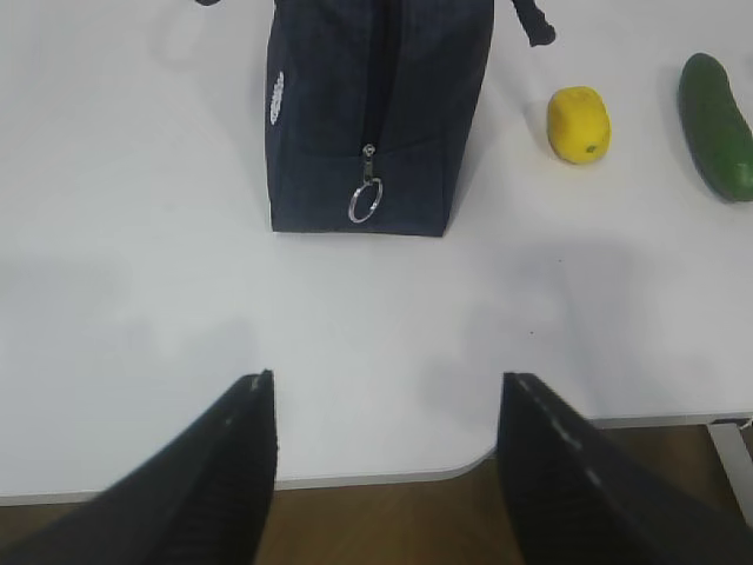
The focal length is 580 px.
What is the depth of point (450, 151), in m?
0.379
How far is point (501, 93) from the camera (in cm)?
53.0
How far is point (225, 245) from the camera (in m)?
0.418
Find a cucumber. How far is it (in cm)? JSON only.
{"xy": [717, 112], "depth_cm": 48.4}
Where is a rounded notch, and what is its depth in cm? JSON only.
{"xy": [471, 463], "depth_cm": 34.3}
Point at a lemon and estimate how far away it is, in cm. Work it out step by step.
Location: (580, 123)
Endpoints: (579, 86), (579, 164)
Span in the image = 164 - 86 = 78 px
True span: about 6.8 cm
Distance = focal length * true span / span in the image = 580 * 6.8 / 78 = 50.6 cm
